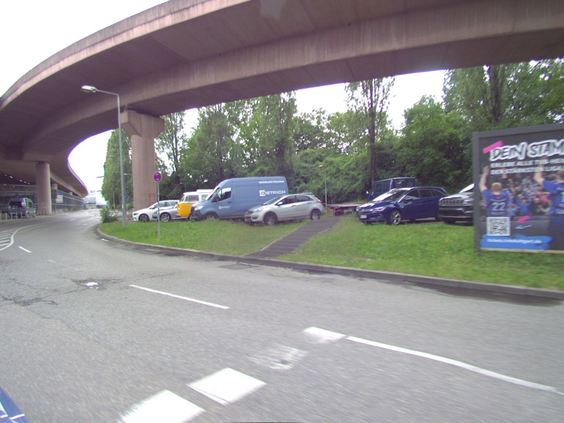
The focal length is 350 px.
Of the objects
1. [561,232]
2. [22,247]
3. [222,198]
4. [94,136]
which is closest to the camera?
[561,232]

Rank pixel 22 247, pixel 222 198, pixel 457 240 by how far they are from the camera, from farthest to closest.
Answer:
pixel 222 198
pixel 22 247
pixel 457 240

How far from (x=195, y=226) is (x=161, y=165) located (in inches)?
1685

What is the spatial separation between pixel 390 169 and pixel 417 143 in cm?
530

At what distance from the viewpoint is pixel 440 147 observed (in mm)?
33975

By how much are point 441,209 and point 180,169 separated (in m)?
53.0

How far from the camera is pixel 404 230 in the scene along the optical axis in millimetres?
12345

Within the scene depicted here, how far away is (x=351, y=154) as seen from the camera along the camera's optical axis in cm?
4601

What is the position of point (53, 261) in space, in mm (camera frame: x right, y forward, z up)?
(-7247, 10872, -1544)

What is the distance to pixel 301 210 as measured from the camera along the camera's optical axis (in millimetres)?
18436

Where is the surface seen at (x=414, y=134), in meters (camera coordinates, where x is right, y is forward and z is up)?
(13.40, 36.19, 7.62)

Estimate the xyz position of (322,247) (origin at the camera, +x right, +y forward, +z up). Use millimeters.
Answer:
(1186, 10400, -1032)

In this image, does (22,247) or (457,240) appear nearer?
(457,240)

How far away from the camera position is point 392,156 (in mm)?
36777

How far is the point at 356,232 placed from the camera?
11900 millimetres

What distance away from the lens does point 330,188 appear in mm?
38383

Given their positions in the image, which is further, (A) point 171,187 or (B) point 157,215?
(A) point 171,187

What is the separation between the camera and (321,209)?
19007 mm

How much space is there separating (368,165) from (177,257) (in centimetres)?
2775

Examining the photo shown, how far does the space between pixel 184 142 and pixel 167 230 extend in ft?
138

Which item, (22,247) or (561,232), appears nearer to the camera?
(561,232)

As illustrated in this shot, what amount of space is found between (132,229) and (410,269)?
55.2ft

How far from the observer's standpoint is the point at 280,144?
40894 millimetres
